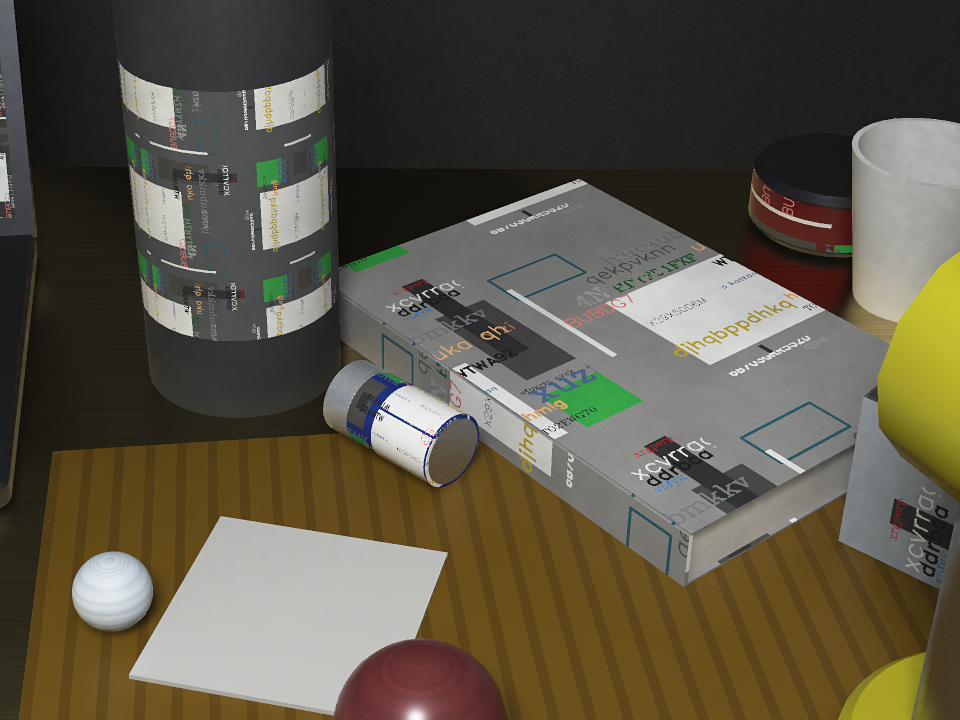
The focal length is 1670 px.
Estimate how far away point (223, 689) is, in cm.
59.2
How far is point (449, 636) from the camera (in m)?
0.620
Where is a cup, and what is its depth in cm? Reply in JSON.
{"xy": [903, 209], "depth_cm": 77.7}
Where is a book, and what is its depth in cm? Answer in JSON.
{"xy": [624, 369], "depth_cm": 72.9}
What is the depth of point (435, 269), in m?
0.800
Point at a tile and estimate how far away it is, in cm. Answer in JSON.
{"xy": [287, 613], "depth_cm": 62.6}
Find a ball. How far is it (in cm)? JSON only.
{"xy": [112, 591], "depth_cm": 60.1}
